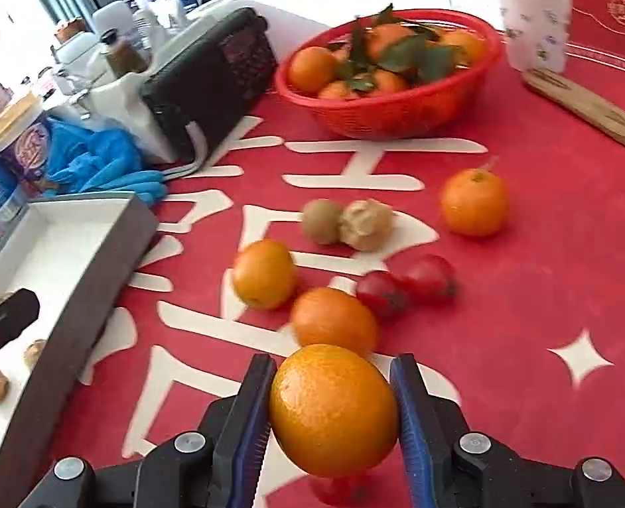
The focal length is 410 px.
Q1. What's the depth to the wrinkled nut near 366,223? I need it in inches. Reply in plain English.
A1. Estimated at 8.1in.

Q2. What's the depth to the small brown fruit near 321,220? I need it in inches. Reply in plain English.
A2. Estimated at 8.7in.

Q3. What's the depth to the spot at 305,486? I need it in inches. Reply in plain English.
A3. Estimated at 6.1in.

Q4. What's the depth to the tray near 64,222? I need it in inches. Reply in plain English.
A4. Estimated at 14.5in.

